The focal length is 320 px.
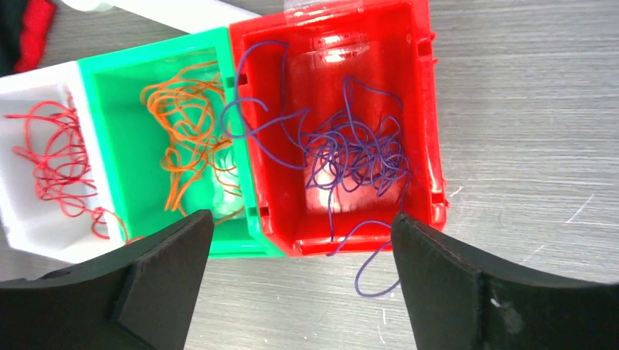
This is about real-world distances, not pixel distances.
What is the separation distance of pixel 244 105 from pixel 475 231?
0.22 meters

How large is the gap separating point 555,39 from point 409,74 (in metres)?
0.12

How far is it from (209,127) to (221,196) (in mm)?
71

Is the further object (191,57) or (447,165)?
(447,165)

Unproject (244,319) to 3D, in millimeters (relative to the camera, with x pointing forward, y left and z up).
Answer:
(338, 65, -151)

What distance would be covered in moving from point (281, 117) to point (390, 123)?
9.0cm

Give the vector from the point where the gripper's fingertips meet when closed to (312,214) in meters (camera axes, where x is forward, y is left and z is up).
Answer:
(0.143, -0.009, -0.014)

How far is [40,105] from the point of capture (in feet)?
0.90

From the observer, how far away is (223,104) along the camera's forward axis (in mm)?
274

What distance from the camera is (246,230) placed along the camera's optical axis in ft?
0.94

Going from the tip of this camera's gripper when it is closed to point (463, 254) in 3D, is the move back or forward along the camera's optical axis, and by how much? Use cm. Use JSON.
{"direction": "back", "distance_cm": 6.0}

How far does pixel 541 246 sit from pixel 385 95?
180 mm

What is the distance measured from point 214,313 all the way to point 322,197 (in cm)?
18.3

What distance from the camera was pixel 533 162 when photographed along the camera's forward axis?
0.25m

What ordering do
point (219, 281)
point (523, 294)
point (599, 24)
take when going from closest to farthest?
point (523, 294) → point (599, 24) → point (219, 281)

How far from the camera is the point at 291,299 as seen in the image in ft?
1.05

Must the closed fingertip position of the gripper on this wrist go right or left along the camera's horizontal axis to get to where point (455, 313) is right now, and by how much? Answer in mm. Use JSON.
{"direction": "right", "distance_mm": 44}

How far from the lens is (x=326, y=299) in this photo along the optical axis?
0.31 metres

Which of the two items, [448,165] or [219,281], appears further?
[219,281]

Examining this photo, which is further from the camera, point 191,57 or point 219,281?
point 219,281

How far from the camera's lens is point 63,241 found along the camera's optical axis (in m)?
0.32

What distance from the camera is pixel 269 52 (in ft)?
0.74

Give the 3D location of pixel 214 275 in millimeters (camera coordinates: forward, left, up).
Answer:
(335, 96, -103)

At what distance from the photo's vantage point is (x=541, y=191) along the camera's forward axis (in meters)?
0.25

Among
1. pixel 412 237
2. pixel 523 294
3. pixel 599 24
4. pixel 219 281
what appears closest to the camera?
pixel 523 294

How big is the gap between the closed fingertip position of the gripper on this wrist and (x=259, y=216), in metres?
0.08

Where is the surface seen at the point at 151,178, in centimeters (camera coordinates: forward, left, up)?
(27.2, 13.3, 0.1)
